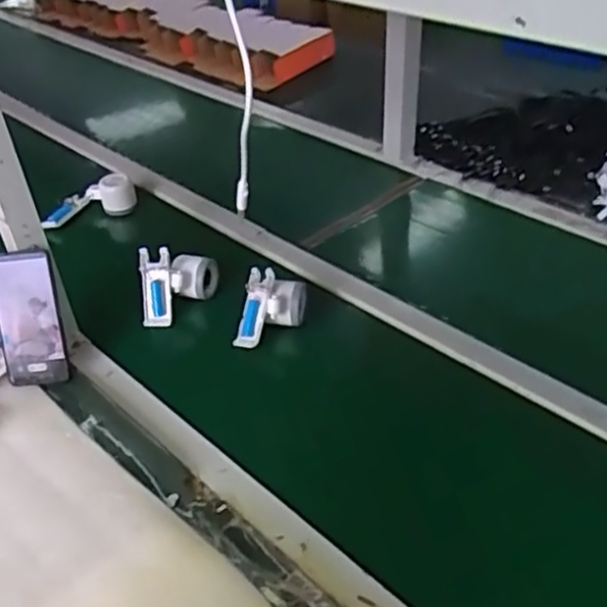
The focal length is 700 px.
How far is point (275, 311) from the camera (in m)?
0.879
